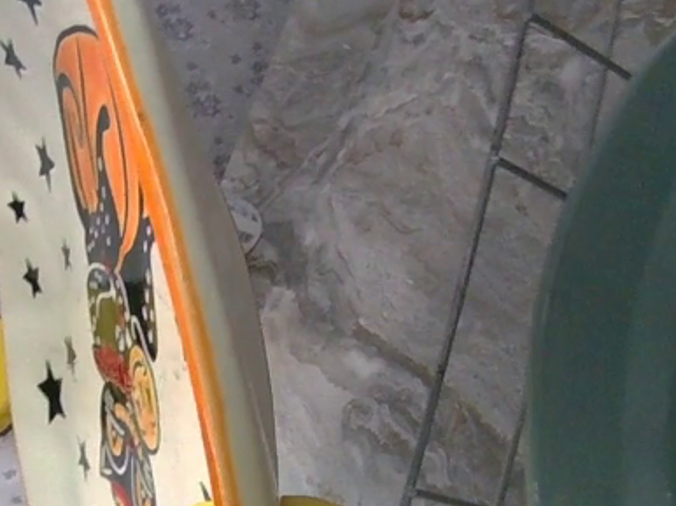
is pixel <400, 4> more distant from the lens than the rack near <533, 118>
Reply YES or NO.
YES
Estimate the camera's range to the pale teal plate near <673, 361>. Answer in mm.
161 mm
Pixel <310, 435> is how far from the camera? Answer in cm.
51.0 cm
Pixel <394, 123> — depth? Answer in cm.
55.4 cm
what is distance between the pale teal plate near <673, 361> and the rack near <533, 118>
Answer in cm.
32.3 cm
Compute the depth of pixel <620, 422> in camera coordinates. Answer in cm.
15.9 cm
